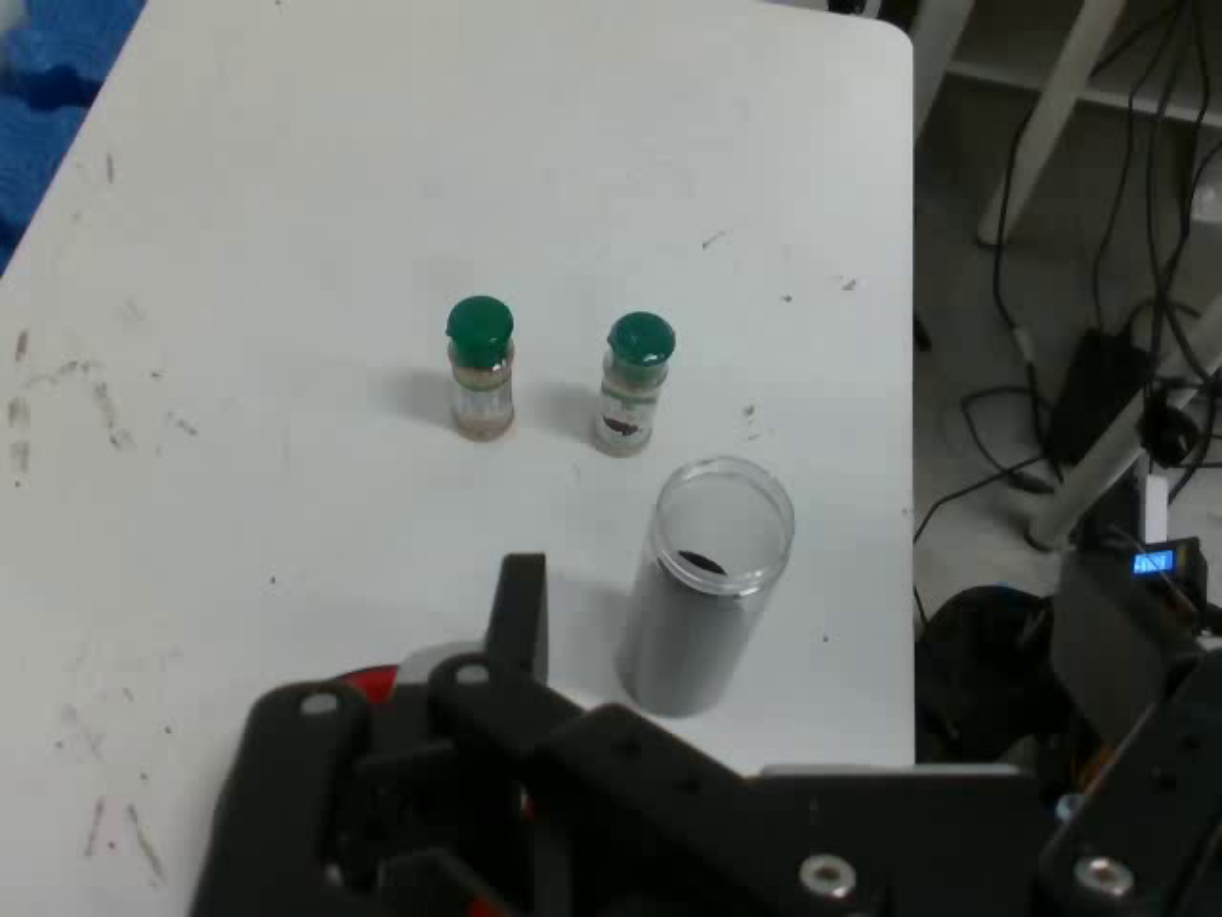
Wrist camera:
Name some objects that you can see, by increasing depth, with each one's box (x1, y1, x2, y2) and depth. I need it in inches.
1. clear plastic container: [617, 457, 794, 716], 20.5 in
2. red object: [340, 665, 397, 703], 22.4 in
3. green-capped spice jar: [447, 296, 514, 441], 25.0 in
4. green-capped spice jar: [594, 311, 676, 457], 25.1 in
5. blue fabric: [0, 0, 145, 273], 35.8 in
6. black power adapter: [1046, 331, 1148, 464], 56.5 in

